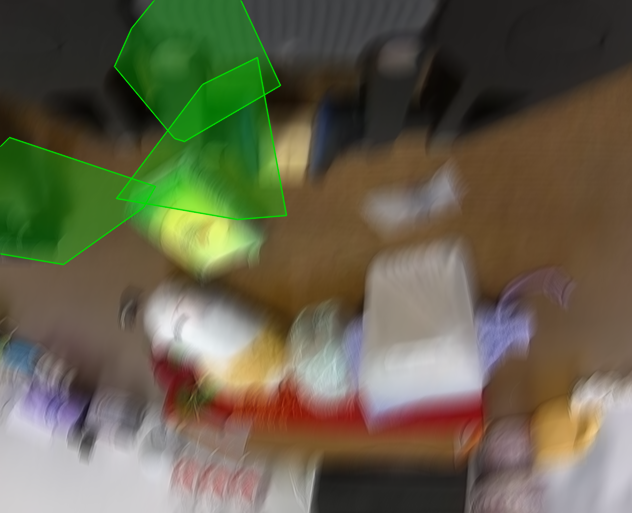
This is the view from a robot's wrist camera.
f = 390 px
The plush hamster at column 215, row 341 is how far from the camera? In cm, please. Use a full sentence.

The distance from the camera to the plush hamster at column 215, row 341 is 26.1 centimetres.

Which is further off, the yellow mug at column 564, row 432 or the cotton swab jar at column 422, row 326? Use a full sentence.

Seen from the camera, of the yellow mug at column 564, row 432 and the cotton swab jar at column 422, row 326 the further one is the yellow mug.

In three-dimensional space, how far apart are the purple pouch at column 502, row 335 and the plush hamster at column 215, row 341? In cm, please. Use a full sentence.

A string stretched from the purple pouch at column 502, row 335 to the plush hamster at column 215, row 341 would measure 20.5 centimetres.

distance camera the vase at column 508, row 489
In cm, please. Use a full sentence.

The distance between the lens and the vase at column 508, row 489 is 48.0 centimetres.

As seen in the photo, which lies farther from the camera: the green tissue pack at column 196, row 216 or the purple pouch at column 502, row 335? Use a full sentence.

Comparing the purple pouch at column 502, row 335 and the green tissue pack at column 196, row 216, the more distant object is the purple pouch.

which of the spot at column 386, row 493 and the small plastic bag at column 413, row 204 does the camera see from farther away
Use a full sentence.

Out of the spot at column 386, row 493 and the small plastic bag at column 413, row 204, the one further from the camera is the spot at column 386, row 493.

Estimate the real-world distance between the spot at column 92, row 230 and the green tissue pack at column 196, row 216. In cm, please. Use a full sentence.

From the spot at column 92, row 230 to the green tissue pack at column 196, row 216 it is 11.0 centimetres.

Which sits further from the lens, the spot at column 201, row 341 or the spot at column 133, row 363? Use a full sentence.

As for the spot at column 133, row 363 and the spot at column 201, row 341, the farther away is the spot at column 133, row 363.

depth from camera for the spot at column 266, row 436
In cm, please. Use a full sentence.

The spot at column 266, row 436 appears at a camera distance of 54.7 centimetres.

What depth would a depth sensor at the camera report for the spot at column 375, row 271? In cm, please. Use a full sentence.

The distance between the camera and the spot at column 375, row 271 comes out to 22.9 centimetres.

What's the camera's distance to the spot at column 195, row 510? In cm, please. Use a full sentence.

The spot at column 195, row 510 appears at a camera distance of 63.5 centimetres.

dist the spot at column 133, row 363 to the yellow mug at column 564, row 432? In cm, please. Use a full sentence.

The yellow mug at column 564, row 432 lies at a distance from the spot at column 133, row 363 of about 62.9 centimetres.

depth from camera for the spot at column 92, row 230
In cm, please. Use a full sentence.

From where the picture was taken, the spot at column 92, row 230 is about 24.3 centimetres away.

